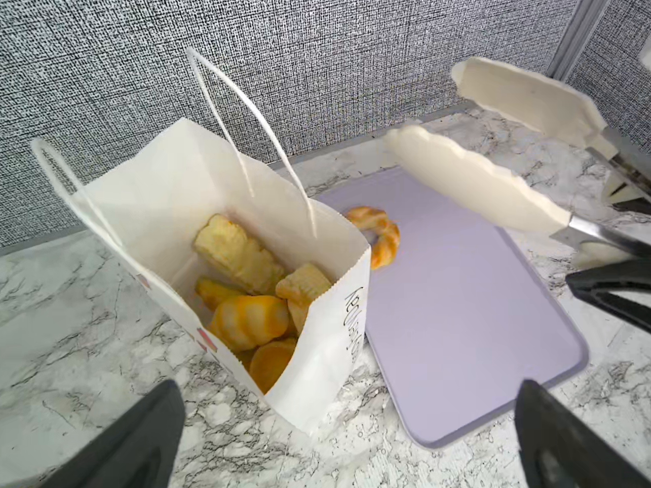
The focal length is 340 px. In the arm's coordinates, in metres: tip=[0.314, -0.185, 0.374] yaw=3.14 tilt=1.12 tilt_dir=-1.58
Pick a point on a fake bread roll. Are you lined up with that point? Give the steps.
Fake bread roll: at (250, 318)
Spot straight below the gripper: (337, 463)
Error right in the image ≈ -0.088 m
Error up in the image ≈ 0.108 m
Image right, in the arm's axes = (cos(yaw), sin(yaw)) = (cos(3.14), sin(3.14)) = (-1.000, 0.002)
Image up, in the arm's axes = (-sin(yaw), cos(yaw)) = (-0.002, -1.000)
Move = error right * image right + error up * image up = -0.088 * (-1.000, 0.002) + 0.108 * (-0.002, -1.000) = (0.088, -0.108) m
Goal = tip + move = (0.314, -0.185) + (0.088, -0.108) = (0.402, -0.293) m
Length of the move = sqrt(0.088^2 + (-0.108)^2) = 0.139 m
Lined up (within 0.02 m)? 0.139 >= 0.02, so no
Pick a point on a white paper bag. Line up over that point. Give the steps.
White paper bag: at (189, 177)
Spot straight below the gripper: (337, 463)
Error right in the image ≈ -0.150 m
Error up in the image ≈ 0.214 m
Image right, in the arm's axes = (cos(yaw), sin(yaw)) = (cos(3.14), sin(3.14)) = (-1.000, 0.002)
Image up, in the arm's axes = (-sin(yaw), cos(yaw)) = (-0.002, -1.000)
Move = error right * image right + error up * image up = -0.150 * (-1.000, 0.002) + 0.214 * (-0.002, -1.000) = (0.150, -0.214) m
Goal = tip + move = (0.314, -0.185) + (0.150, -0.214) = (0.464, -0.399) m
Length of the move = sqrt(0.150^2 + (-0.214)^2) = 0.261 m
Lined up to begin with (within 0.02 m)? 0.261 >= 0.02, so no
